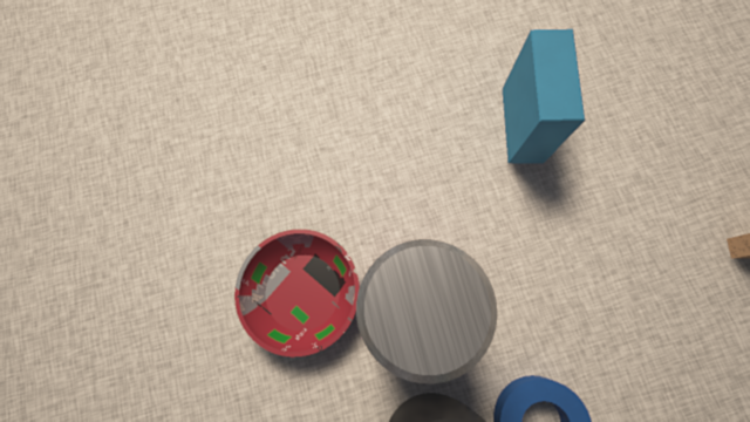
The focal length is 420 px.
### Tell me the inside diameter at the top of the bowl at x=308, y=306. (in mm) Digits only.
81

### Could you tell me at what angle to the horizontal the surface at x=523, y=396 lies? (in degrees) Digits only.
0

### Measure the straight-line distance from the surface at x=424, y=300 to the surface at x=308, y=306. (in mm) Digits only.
139

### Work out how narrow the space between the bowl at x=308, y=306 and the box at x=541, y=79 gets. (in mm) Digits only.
146

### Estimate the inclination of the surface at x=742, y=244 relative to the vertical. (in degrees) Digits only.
0

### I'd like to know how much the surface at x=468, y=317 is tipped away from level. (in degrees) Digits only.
0

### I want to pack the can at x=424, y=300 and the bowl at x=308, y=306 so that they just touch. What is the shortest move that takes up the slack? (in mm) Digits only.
6

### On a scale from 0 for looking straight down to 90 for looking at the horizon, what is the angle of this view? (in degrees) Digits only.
15

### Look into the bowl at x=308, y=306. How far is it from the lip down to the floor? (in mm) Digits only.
20

